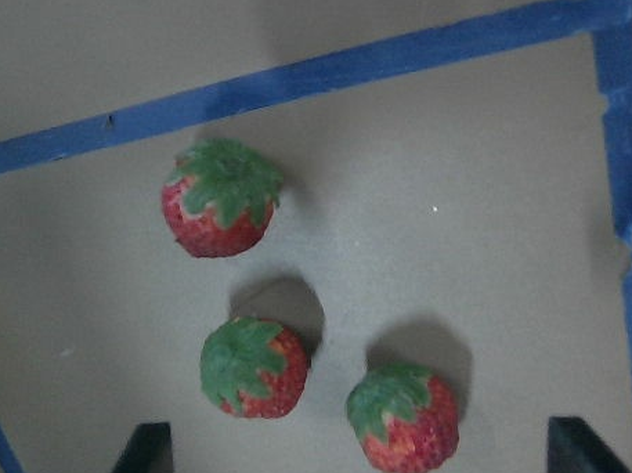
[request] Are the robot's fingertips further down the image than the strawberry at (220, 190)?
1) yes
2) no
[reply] 1
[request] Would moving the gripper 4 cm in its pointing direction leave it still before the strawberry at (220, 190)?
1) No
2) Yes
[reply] 1
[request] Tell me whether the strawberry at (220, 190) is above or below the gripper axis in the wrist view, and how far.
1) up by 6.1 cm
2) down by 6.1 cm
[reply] 1
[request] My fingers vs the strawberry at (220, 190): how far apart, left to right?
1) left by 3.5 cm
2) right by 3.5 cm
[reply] 1
